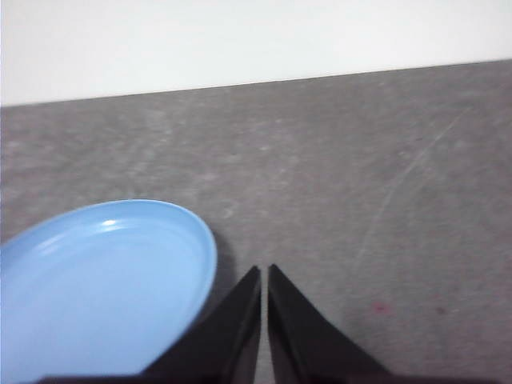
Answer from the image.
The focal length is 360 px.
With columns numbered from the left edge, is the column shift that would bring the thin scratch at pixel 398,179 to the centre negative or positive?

negative

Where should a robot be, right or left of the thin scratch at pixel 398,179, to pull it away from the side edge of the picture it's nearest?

left

